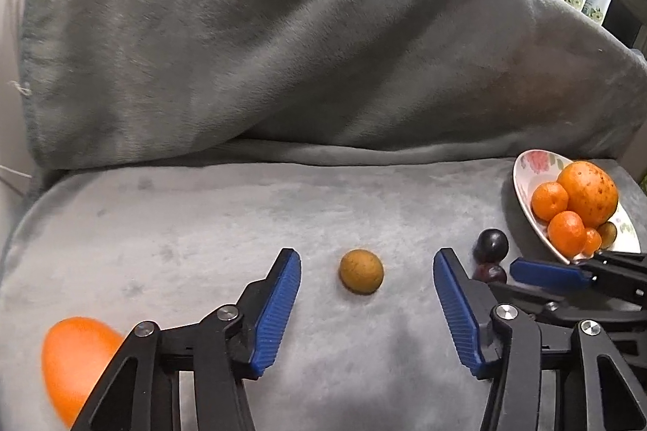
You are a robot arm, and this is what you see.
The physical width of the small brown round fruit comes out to 28 millimeters.
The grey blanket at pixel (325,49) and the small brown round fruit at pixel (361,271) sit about 141 millimeters from each other.
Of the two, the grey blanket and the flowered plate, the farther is the flowered plate.
